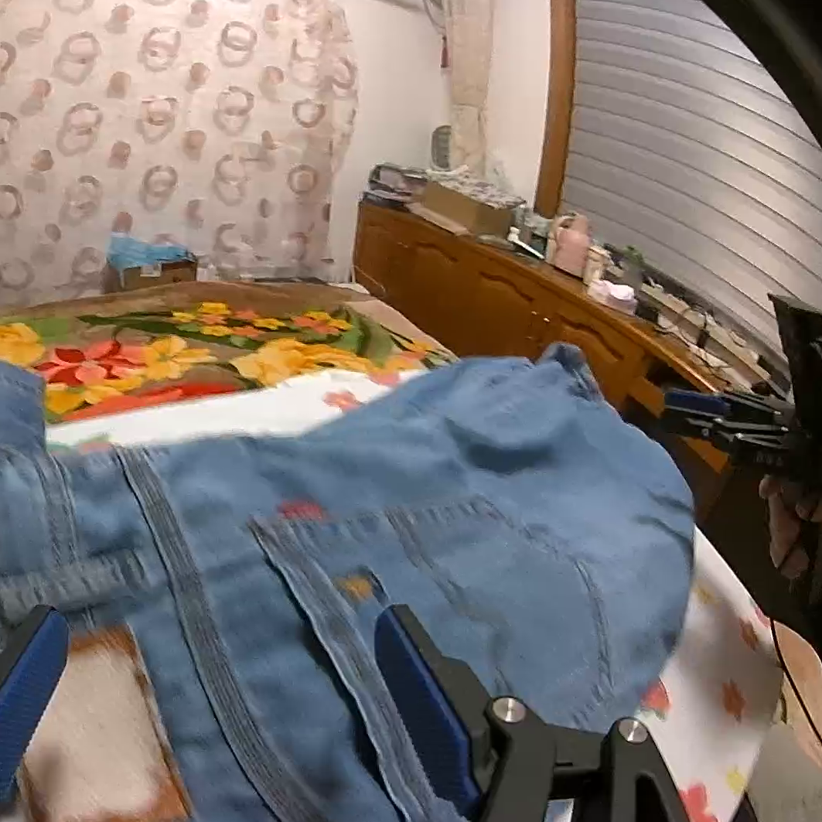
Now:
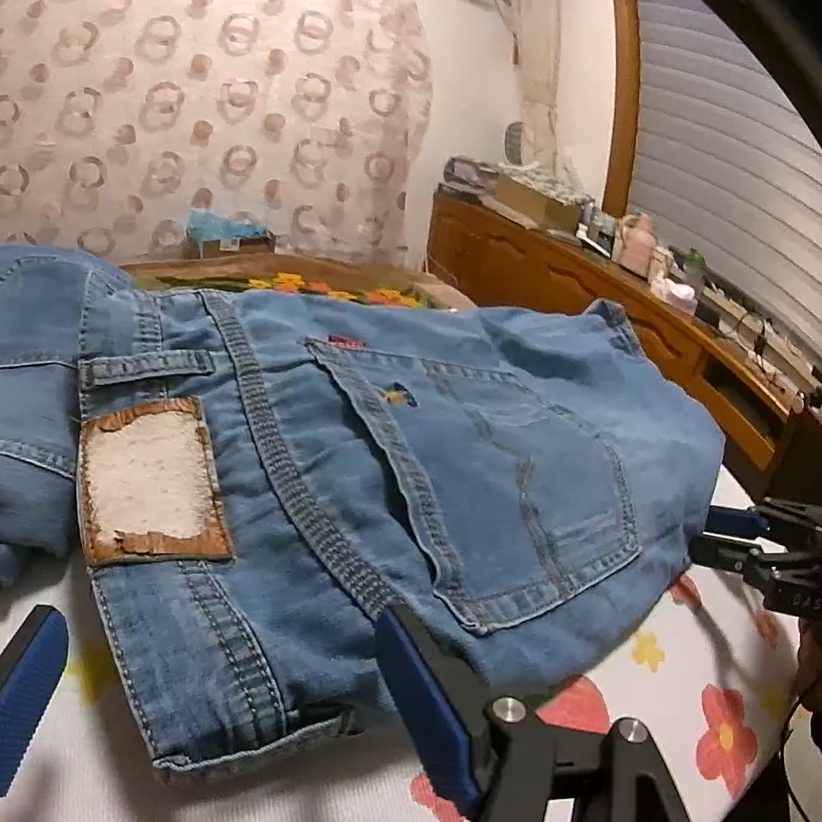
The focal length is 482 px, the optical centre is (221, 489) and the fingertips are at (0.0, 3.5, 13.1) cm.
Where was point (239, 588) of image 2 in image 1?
out of view
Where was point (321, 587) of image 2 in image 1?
out of view
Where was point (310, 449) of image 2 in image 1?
[268, 692]
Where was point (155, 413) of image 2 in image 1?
[84, 652]
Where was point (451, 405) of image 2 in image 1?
[422, 577]
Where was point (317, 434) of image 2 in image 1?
[275, 671]
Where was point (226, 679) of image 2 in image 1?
out of view
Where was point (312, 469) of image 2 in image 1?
[271, 721]
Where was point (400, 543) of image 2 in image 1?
[372, 805]
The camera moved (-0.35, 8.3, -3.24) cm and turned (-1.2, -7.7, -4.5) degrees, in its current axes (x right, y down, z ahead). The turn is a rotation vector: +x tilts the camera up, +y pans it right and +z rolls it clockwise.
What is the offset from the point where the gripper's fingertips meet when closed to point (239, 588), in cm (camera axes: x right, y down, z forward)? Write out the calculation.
Match in image 1: out of view, so can't triangulate
Estimated depth: about 14.7 cm
Right of the camera = (x - centre x) * depth / focal length = (239 - 221) * 14.7 / 482 = 0.5 cm
Down from the camera = (y - centre y) * depth / focal length = (588 - 489) * 14.7 / 482 = 3.0 cm
Offset = (right, down, depth) - fingertips = (0.5, 3.0, 14.7) - (0.0, 3.5, 13.1) = (0.5, -0.5, 1.6) cm
If I closed now, would that point be between the fingertips? no
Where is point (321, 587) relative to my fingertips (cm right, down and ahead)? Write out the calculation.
Match in image 1: out of view, so can't triangulate
Estimated depth: about 14.5 cm
Right of the camera = (x - centre x) * depth / focal length = (321 - 221) * 14.5 / 482 = 3.0 cm
Down from the camera = (y - centre y) * depth / focal length = (587 - 489) * 14.5 / 482 = 2.9 cm
Offset = (right, down, depth) - fingertips = (3.0, 2.9, 14.5) - (0.0, 3.5, 13.1) = (3.0, -0.6, 1.4) cm
If I closed now, would that point be between the fingertips? maybe
